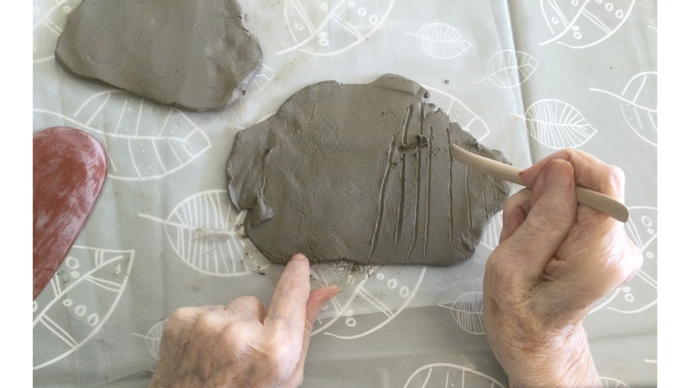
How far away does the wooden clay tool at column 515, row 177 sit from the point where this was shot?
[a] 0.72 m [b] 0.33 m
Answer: [b] 0.33 m
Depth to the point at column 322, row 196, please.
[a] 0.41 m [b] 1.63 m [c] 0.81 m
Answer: [a] 0.41 m
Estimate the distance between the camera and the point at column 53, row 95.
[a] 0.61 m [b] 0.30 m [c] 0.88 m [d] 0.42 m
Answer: [d] 0.42 m
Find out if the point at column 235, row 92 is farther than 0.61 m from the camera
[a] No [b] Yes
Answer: [a] No
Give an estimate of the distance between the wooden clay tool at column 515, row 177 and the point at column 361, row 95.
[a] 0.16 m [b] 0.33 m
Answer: [a] 0.16 m
